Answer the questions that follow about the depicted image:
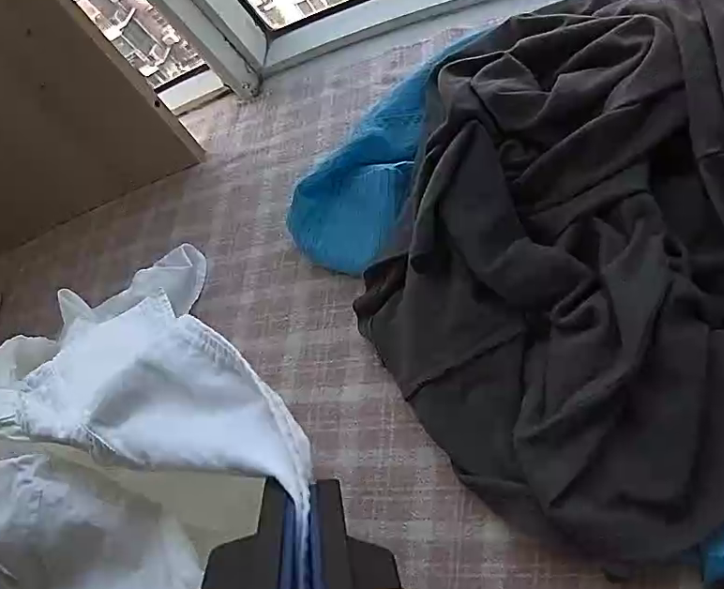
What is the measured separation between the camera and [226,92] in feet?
1.877

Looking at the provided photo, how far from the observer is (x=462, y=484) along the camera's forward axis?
26.5 cm

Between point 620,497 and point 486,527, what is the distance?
73 mm

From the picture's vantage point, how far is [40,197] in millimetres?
585

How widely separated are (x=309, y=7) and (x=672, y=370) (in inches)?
18.63

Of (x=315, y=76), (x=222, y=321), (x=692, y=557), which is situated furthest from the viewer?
(x=315, y=76)

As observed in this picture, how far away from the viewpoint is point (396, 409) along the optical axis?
31.1 cm

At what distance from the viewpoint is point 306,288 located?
0.386 metres

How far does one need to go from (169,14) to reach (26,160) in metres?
0.231

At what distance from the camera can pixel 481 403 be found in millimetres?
272

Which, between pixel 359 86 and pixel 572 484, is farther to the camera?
pixel 359 86

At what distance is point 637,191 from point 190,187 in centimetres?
39.9

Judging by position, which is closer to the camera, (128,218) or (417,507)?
(417,507)

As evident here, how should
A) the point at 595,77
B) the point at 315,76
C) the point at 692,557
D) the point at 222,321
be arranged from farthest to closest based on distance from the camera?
the point at 315,76, the point at 222,321, the point at 595,77, the point at 692,557

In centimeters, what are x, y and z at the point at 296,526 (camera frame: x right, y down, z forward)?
(-1.2, 4.4, 10.3)

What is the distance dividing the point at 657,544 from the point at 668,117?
0.191m

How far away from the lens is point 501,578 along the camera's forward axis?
0.242 meters

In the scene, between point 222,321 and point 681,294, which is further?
point 222,321

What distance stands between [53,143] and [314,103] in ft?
0.894

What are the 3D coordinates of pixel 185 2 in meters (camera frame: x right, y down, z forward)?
(-0.154, -0.272, 0.464)

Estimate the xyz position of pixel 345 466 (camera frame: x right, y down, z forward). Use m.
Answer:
(-0.008, 0.094, 0.307)

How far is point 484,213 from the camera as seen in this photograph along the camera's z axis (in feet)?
0.919

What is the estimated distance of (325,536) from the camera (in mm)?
94
